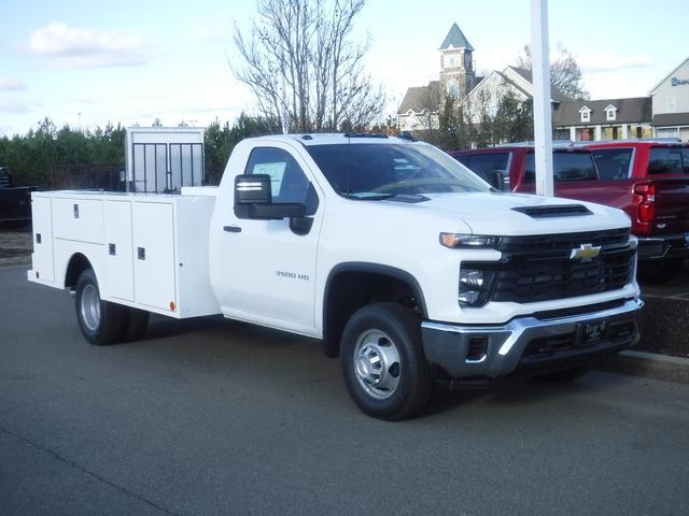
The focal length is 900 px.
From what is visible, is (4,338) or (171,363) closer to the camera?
(171,363)

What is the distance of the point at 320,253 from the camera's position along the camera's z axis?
6.79 metres

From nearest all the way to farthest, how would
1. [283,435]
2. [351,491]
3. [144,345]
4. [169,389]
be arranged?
[351,491] < [283,435] < [169,389] < [144,345]

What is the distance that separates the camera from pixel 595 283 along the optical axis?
6336 millimetres

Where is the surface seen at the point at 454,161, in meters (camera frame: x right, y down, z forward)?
(0.99, -0.86, 8.10)

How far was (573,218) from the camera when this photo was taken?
6.19 meters

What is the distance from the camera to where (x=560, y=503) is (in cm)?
484

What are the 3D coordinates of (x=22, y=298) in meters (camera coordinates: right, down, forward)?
(-4.80, 0.60, 13.48)

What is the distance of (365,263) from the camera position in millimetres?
6375

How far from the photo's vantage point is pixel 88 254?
9.45m

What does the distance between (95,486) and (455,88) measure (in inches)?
910

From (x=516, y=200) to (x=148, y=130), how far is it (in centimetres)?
1485

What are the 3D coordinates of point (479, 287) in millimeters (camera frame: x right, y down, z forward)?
(865, 189, 5789)

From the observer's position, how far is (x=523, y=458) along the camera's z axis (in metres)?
5.60

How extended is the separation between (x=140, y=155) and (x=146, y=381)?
1221cm

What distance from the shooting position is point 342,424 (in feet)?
21.1

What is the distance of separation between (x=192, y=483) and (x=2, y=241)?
19.2 metres

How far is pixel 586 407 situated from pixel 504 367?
1.32m

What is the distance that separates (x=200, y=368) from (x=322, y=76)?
8477 millimetres

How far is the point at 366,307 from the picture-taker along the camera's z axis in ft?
21.2

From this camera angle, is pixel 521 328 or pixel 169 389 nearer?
pixel 521 328

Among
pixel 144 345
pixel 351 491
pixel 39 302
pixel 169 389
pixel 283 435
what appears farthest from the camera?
pixel 39 302
